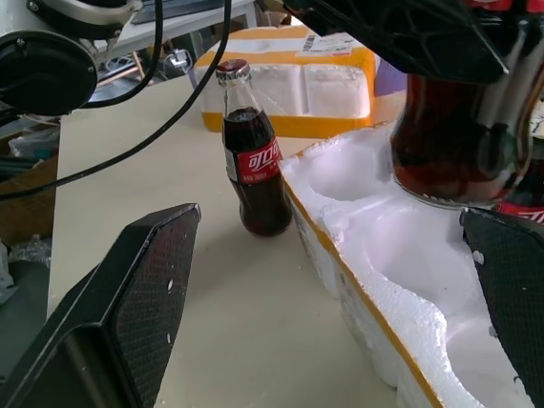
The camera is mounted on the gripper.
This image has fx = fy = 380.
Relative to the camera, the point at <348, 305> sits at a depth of twenty-six centimetres.
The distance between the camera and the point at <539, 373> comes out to seven centimetres.
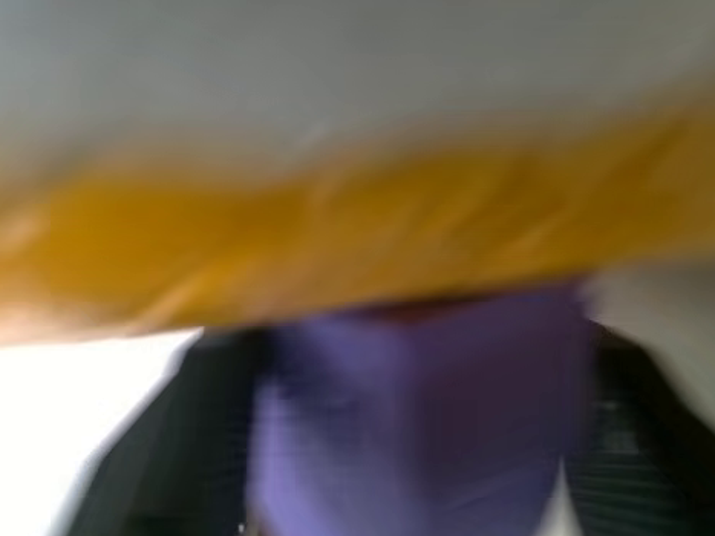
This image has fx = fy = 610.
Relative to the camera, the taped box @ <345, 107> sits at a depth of six centimetres.
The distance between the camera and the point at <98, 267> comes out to seven centimetres.
